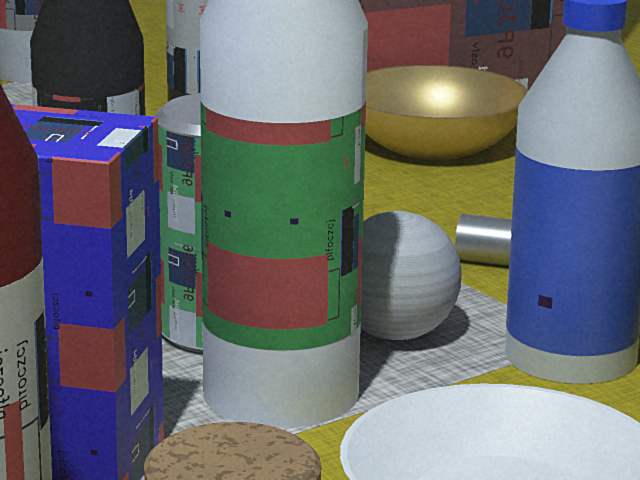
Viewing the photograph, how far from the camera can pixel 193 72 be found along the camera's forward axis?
1315 millimetres

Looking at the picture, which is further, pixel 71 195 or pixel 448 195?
pixel 448 195

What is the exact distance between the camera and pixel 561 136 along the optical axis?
881mm

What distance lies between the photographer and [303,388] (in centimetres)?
86.8

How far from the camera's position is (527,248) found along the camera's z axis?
912mm

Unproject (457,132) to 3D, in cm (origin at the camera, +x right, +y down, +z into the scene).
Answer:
(8.9, -6.9, 120.0)

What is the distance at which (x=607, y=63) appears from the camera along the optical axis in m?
0.881

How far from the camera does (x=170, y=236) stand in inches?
36.70

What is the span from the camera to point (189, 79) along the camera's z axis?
131.8cm

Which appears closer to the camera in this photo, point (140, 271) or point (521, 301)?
point (140, 271)

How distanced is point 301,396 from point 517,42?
550mm

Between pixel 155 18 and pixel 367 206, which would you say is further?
pixel 155 18

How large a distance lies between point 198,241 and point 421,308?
117 mm

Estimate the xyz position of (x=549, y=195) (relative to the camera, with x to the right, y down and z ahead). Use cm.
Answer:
(11.0, -2.1, 89.4)

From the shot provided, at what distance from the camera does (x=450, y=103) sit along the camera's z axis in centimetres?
130.3

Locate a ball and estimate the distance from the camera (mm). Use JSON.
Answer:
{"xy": [406, 275], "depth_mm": 930}

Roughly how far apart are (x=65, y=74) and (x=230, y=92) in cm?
17.3

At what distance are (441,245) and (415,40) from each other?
39.8cm

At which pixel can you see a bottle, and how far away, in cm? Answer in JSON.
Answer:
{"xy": [578, 207], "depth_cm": 89.0}
